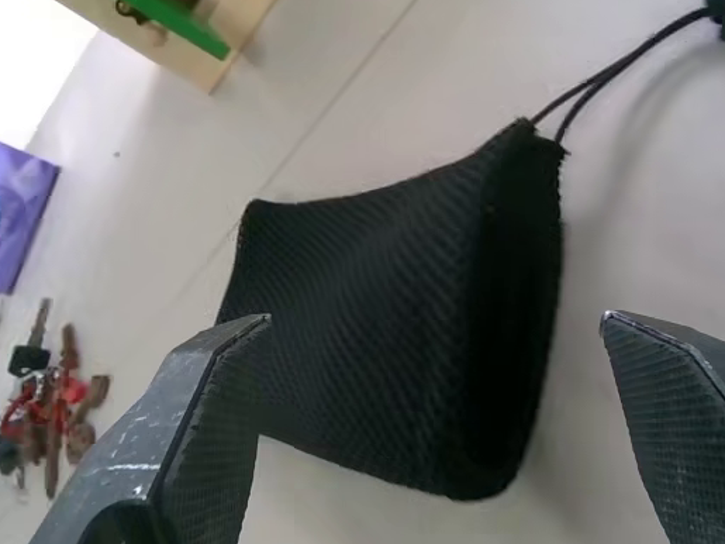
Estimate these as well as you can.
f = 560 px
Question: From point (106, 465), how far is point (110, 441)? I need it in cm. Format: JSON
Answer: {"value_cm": 0.4}

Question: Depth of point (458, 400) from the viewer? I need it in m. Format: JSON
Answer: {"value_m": 0.122}

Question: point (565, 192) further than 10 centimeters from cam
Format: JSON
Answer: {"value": true}

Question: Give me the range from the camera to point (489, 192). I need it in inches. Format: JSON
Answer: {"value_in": 5.2}

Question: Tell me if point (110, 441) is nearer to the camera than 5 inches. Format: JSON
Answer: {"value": true}

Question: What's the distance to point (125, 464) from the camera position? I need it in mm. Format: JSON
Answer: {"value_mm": 62}

